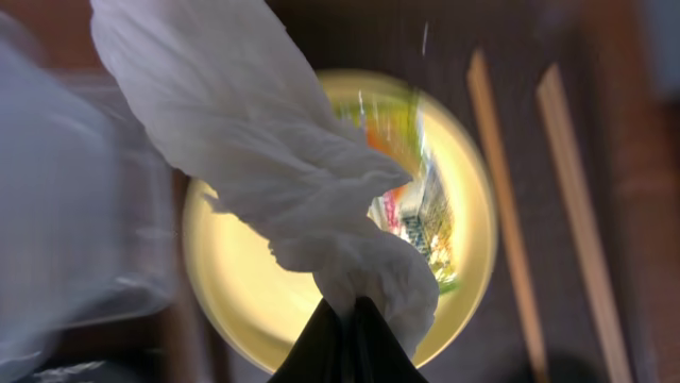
The lateral move that lines the hand up with the pale yellow plate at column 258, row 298 is 50 mm left.
The remaining forward travel before the fingers are even with the pale yellow plate is 89 mm.
